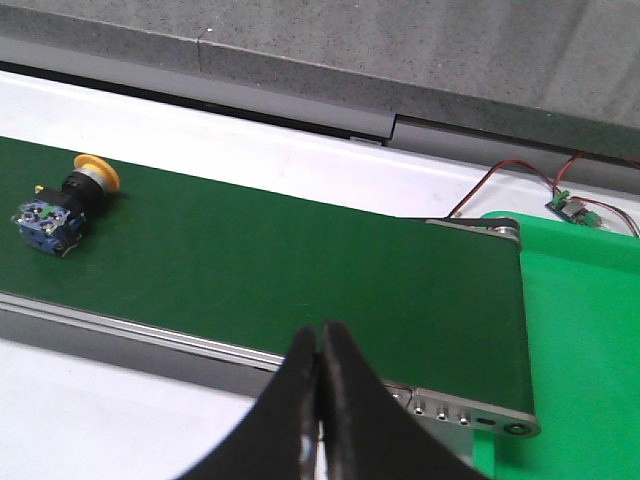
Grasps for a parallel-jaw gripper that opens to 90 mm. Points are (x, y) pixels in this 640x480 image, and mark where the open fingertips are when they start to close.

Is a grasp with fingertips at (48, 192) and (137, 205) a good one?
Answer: Yes

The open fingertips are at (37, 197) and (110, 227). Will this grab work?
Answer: Yes

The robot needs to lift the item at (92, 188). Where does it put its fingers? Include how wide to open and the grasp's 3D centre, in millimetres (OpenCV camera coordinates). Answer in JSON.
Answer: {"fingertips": [[29, 191], [124, 219]], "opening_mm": 82, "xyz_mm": [-189, -19, 376]}

